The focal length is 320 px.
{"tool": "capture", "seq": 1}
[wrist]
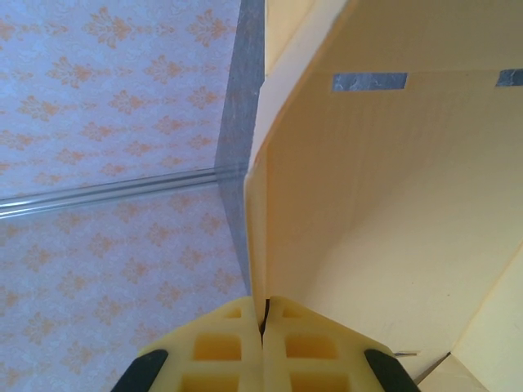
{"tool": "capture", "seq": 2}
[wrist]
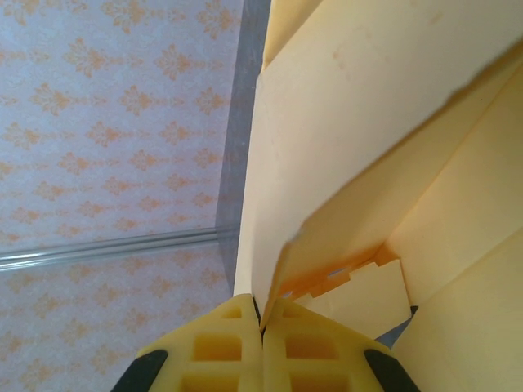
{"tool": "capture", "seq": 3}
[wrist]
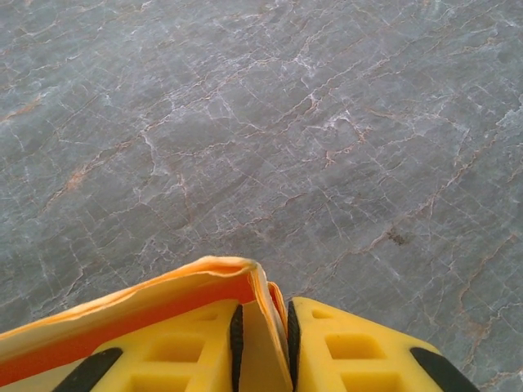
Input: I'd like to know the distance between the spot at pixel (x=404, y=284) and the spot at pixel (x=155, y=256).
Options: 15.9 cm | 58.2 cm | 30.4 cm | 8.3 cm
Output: 15.9 cm
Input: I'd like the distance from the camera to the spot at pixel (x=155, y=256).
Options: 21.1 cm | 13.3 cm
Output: 21.1 cm
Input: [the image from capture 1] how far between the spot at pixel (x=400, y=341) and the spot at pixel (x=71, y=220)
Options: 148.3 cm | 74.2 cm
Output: 74.2 cm
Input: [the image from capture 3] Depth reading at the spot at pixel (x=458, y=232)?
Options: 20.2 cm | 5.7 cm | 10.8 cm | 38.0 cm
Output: 20.2 cm
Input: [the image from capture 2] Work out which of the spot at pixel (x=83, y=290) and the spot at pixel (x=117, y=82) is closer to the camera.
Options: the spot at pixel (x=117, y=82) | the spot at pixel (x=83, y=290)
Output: the spot at pixel (x=117, y=82)
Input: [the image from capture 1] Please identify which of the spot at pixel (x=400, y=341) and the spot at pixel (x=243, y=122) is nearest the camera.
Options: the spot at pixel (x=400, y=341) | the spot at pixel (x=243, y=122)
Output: the spot at pixel (x=400, y=341)
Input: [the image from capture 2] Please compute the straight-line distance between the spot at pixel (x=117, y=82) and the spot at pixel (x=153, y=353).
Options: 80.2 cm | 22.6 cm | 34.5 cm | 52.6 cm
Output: 52.6 cm
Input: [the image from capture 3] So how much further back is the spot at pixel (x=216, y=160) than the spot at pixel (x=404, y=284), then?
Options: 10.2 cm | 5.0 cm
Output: 5.0 cm
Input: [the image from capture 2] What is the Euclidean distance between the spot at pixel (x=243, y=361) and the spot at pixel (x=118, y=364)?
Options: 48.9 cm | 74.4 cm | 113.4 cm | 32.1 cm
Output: 74.4 cm
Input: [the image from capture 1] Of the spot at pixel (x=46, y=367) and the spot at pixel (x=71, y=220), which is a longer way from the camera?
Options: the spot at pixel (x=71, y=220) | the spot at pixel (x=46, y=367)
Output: the spot at pixel (x=71, y=220)
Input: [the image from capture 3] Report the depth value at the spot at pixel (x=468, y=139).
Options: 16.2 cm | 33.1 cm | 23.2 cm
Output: 23.2 cm
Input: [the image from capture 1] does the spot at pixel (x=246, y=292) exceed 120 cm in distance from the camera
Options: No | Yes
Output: No
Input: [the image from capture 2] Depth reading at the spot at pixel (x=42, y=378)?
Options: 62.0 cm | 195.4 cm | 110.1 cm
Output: 62.0 cm
